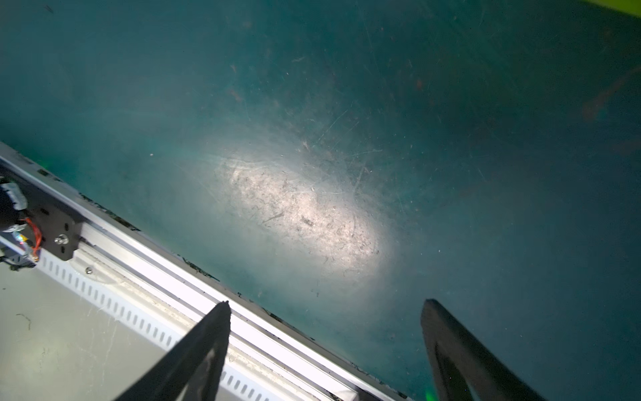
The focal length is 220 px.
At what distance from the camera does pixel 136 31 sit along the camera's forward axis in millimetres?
230

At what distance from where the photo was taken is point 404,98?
20.1 cm

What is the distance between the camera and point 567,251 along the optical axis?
0.204 metres

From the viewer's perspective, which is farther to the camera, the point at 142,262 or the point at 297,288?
the point at 142,262

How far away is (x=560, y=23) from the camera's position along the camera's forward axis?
171 mm

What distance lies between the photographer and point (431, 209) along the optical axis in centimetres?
21.7

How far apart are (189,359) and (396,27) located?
9.30 inches

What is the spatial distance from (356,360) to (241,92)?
312 millimetres

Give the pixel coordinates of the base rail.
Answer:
(139, 264)

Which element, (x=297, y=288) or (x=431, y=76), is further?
(x=297, y=288)

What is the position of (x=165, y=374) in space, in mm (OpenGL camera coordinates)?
(-42, -47, -60)

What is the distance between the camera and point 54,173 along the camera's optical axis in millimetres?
291

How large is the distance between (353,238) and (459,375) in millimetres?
160

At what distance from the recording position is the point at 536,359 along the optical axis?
231mm

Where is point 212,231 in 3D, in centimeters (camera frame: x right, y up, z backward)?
(-13.0, -5.1, -26.7)

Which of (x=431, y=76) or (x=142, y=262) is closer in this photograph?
(x=431, y=76)

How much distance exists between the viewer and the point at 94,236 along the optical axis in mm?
300

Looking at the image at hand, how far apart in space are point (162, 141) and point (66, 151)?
0.466 ft
